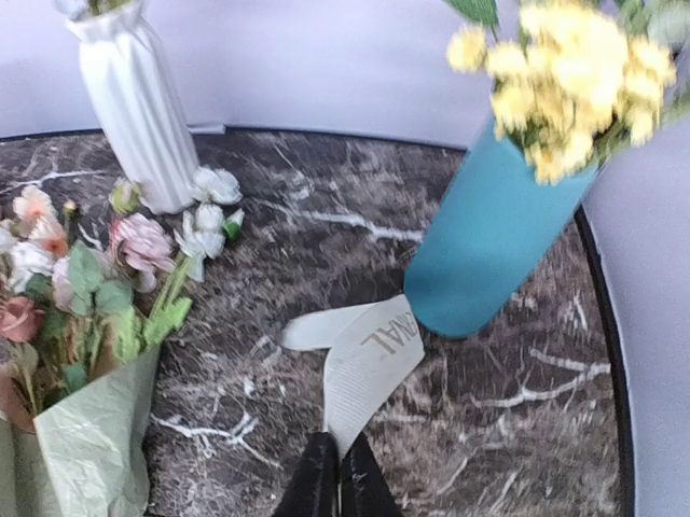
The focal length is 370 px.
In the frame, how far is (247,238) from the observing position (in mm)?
386

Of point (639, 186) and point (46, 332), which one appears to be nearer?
point (46, 332)

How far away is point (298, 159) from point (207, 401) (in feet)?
0.978

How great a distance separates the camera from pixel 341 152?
458 mm

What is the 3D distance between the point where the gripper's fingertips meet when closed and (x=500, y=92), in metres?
0.157

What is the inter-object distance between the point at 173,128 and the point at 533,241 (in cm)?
31.8

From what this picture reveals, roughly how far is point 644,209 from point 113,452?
62.5 centimetres

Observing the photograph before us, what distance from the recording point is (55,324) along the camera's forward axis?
10.80 inches

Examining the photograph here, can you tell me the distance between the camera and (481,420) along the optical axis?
0.301 m

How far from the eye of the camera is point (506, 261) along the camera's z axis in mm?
226

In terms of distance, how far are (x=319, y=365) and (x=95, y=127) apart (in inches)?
20.08

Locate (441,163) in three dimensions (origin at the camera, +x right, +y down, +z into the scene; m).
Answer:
(0.140, -0.127, 0.462)

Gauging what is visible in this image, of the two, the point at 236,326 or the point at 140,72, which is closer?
the point at 140,72

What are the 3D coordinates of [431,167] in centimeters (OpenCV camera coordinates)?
(12.5, -11.9, 45.7)

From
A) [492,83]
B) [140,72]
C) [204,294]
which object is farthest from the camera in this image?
[492,83]

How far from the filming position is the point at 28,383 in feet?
0.774

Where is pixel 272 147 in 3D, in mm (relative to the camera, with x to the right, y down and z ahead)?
(-81, -145, 457)

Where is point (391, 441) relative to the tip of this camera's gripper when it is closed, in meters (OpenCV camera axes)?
(0.049, 0.105, 0.197)

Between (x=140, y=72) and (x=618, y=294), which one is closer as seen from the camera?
(x=140, y=72)

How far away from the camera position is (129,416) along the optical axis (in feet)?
0.793

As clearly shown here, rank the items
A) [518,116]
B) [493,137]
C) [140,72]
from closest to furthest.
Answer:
1. [518,116]
2. [493,137]
3. [140,72]

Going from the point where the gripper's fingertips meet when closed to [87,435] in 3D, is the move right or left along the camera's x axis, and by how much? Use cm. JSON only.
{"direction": "left", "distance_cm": 18.3}

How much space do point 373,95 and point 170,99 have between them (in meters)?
0.251

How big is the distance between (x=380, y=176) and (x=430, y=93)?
0.127 meters

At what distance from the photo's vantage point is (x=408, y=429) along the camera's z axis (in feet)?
0.973

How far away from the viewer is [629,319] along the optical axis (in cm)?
37.9

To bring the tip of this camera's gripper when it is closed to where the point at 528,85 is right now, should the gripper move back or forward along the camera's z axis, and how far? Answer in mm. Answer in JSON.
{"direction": "forward", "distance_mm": 38}
